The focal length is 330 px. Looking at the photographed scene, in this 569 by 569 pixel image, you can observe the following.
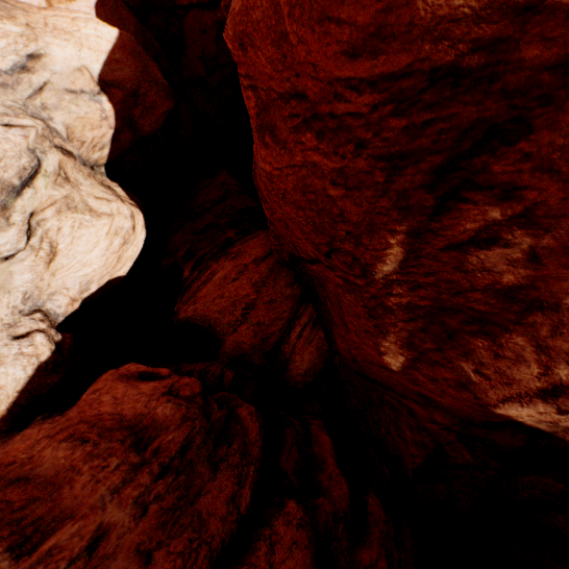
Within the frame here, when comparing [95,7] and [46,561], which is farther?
[95,7]

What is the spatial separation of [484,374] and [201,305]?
375 inches

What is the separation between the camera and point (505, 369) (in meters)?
5.39

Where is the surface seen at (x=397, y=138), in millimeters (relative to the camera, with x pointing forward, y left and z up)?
(4674, -1565, 2047)

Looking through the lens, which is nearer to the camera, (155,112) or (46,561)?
(46,561)

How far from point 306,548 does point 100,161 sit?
37.1 ft

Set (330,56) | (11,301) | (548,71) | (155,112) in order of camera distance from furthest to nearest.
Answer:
(155,112), (11,301), (330,56), (548,71)

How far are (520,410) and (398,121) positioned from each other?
503 cm

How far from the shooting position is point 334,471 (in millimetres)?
8488

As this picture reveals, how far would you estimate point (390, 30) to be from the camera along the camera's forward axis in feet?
13.0

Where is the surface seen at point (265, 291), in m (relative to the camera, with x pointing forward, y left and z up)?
(12.33, 0.74, -0.23)

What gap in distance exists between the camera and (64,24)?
7.58m

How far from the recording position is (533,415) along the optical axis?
5867mm

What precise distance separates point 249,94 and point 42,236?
5.78 metres

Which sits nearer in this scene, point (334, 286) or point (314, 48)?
point (314, 48)

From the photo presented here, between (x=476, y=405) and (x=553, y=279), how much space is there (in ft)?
9.40

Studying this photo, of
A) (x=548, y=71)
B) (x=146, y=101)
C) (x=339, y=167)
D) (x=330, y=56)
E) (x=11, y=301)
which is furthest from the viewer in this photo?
(x=146, y=101)

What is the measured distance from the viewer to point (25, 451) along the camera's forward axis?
538cm

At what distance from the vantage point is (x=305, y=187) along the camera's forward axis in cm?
638

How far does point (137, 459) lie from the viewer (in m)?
5.84

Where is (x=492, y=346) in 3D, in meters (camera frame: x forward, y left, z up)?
(5.32, -3.20, -0.95)

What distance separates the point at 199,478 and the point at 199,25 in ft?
77.1

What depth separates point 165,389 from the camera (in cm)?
733
